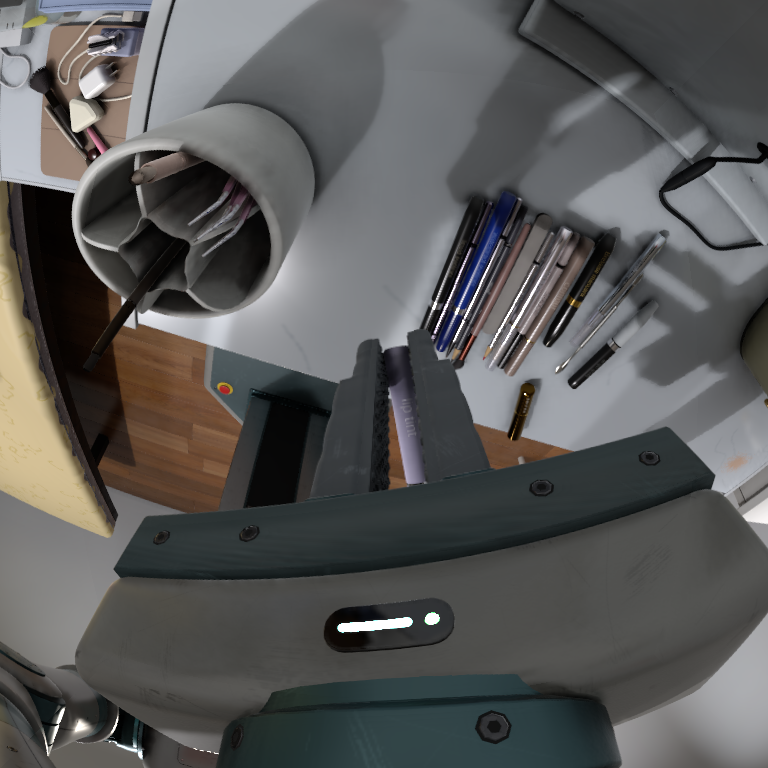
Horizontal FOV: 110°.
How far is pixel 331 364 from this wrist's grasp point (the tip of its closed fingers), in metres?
0.155

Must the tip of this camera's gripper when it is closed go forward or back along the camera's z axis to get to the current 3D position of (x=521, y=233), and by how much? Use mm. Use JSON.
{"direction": "forward", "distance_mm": 45}

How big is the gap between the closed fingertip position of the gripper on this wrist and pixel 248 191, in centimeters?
11.0

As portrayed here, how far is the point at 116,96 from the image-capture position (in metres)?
0.310

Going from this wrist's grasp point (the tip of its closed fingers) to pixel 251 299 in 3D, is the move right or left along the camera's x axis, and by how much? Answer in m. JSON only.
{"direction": "left", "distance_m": 0.076}

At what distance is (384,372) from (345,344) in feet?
0.476

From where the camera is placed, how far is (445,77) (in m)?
0.185

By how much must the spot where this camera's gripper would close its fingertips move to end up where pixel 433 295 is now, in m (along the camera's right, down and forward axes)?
(0.030, -0.051, 0.083)

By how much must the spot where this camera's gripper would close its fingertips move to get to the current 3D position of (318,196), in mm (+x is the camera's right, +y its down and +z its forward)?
(-51, -110, 36)

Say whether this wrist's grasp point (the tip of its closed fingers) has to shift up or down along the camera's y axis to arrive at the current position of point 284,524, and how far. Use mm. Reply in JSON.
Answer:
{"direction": "down", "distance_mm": 43}

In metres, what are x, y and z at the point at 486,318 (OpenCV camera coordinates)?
(0.081, -0.052, 0.305)

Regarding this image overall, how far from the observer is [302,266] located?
283 millimetres

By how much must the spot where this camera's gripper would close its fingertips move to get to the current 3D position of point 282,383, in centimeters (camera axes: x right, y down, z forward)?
(-28.6, 1.3, 86.7)

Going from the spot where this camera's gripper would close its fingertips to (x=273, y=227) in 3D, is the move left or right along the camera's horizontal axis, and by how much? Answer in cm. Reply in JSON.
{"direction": "left", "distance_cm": 5.5}

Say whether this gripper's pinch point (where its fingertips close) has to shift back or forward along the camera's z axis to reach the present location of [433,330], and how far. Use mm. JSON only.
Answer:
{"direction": "forward", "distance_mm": 108}

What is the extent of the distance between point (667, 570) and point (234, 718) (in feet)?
0.222

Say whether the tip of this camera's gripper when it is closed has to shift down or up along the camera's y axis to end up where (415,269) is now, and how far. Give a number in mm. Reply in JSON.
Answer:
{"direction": "up", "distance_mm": 69}

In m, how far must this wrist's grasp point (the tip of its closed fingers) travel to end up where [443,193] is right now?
0.120

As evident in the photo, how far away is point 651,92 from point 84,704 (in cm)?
70.0

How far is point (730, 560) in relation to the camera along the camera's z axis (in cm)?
4.0
